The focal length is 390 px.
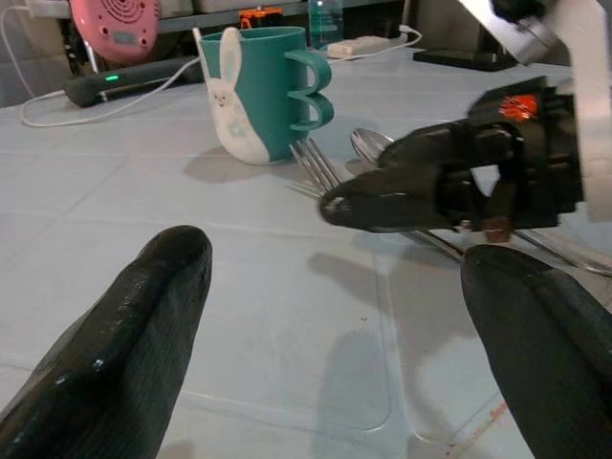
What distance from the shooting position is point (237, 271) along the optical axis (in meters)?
0.209

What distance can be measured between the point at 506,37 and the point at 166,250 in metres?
0.161

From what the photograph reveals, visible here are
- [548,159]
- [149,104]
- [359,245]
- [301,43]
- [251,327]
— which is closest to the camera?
[548,159]

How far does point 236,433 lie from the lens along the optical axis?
0.438ft

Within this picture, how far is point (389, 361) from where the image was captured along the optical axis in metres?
0.154

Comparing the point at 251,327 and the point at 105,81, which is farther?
the point at 105,81

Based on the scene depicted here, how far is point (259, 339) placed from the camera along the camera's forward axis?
0.168m

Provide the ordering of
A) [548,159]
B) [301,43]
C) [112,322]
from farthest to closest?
[301,43] > [548,159] > [112,322]

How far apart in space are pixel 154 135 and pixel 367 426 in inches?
15.22

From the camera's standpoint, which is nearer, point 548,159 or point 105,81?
point 548,159

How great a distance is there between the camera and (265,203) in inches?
10.54

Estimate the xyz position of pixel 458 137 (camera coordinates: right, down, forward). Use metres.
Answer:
(0.061, -0.037, 0.158)

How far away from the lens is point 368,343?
0.161m

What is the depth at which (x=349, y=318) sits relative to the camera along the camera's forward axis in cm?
17.4

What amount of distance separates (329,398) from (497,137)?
0.118 meters

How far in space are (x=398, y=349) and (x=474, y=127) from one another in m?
0.095

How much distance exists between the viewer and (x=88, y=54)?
1.878ft

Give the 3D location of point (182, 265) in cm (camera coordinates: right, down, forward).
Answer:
(-2.6, 0.8, 7.9)

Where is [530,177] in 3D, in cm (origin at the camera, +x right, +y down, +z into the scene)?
(8.5, -1.9, 14.7)

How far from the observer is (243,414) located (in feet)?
0.456

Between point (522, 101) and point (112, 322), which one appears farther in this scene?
point (522, 101)

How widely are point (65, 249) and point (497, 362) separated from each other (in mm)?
253

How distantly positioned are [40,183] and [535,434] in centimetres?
39.9
